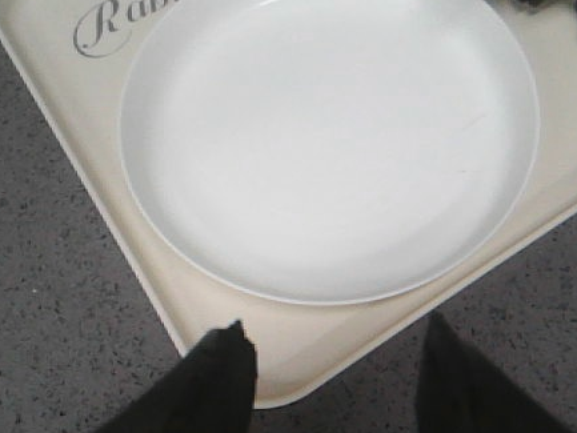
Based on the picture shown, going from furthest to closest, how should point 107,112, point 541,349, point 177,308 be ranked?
point 107,112
point 177,308
point 541,349

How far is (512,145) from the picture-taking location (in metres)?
0.284

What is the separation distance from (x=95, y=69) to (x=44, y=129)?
38 mm

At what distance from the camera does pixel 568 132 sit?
290 millimetres

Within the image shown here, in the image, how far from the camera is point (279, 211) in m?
0.288

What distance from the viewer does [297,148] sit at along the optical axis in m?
0.301

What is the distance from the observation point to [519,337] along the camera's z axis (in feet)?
0.839

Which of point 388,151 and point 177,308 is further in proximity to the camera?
point 388,151

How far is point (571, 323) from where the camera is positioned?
256 mm

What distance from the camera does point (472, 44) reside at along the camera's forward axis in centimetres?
30.9

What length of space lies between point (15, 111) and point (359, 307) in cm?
19.2

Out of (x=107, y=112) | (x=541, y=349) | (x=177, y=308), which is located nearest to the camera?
(x=541, y=349)

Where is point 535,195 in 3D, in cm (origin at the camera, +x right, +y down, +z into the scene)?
(10.8, -0.9, 28.0)

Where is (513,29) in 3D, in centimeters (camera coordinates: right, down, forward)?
(11.1, -9.2, 31.8)

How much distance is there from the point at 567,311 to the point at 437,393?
0.175m

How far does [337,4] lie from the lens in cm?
33.3

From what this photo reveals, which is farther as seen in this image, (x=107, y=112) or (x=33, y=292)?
(x=107, y=112)

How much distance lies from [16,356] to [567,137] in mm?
253

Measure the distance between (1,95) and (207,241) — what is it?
0.437ft

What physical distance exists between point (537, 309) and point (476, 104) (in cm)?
10.0

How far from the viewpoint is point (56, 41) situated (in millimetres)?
341

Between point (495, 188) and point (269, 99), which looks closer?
point (495, 188)

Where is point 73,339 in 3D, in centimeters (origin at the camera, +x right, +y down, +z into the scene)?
(-8.8, 5.0, 27.6)
